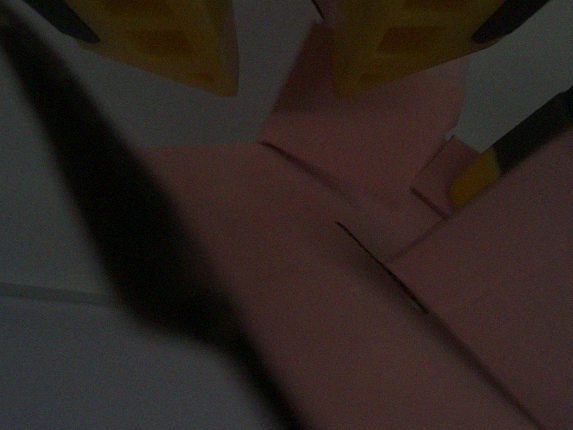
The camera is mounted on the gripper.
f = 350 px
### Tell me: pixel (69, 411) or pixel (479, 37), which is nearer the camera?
pixel (479, 37)

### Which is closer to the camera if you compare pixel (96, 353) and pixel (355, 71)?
pixel (355, 71)

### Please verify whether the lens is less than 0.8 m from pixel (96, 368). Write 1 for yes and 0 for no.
1

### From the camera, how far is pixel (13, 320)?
0.390 m

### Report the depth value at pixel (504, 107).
0.366 m

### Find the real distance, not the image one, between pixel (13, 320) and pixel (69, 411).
0.127 m

